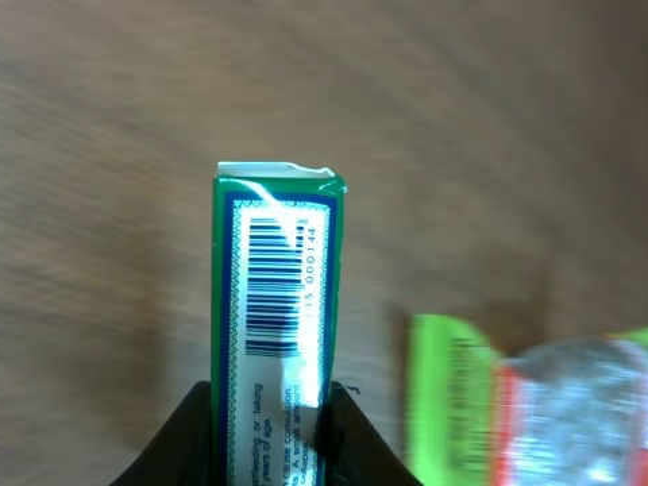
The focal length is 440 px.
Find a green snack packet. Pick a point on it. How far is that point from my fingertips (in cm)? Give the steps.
Where the fingertips would meet: pixel (268, 402), depth ≈ 9.5 cm
Green snack packet: pixel (278, 200), depth ≈ 7.3 cm
Forward = object depth - fingertip depth = 7.3 - 9.5 = -2.2 cm
Right of the fingertips ≈ 0.2 cm
Down from the fingertips ≈ -4.2 cm
Distance = √(forward² + right² + down²) = √((-2.2)² + 0.2² + (-4.2)²) = 4.7 cm
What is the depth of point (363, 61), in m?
0.18
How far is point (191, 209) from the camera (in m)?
0.14
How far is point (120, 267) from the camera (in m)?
0.12
